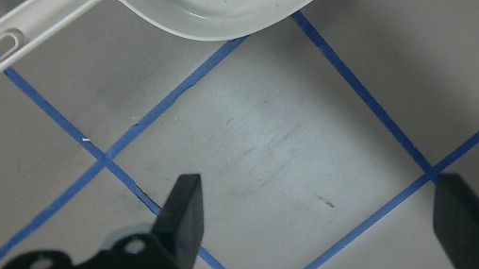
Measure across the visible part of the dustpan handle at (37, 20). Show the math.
Real span ≈ 3.6 cm
Edges: (24, 2), (49, 36)
Span in the image = √((49 - 24)² + (36 - 2)²) = 42 px
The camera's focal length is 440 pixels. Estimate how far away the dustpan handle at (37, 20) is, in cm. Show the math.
Distance = focal length · real span / span in the image = 440 · 3.6 / 42 = 37.7 cm
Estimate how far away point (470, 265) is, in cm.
11.8
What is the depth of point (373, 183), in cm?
44.6
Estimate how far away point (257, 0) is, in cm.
40.3
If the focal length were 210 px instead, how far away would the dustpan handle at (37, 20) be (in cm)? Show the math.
Distance = focal length · real span / span in the image = 210 · 3.6 / 42 = 18.0 cm
